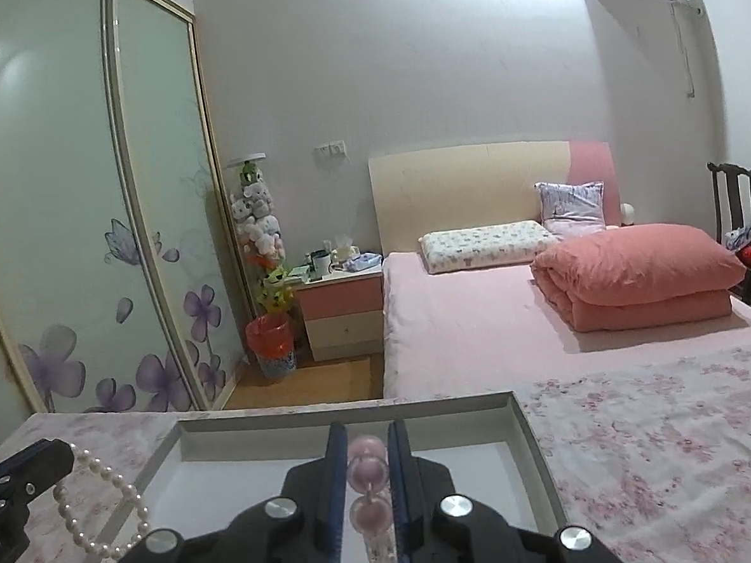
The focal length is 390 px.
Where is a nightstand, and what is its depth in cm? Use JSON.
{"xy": [342, 305], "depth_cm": 201.2}
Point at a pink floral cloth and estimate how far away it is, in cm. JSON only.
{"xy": [678, 480], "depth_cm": 21.5}
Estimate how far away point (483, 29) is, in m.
1.66
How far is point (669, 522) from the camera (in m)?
0.19
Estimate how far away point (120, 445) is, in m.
0.39
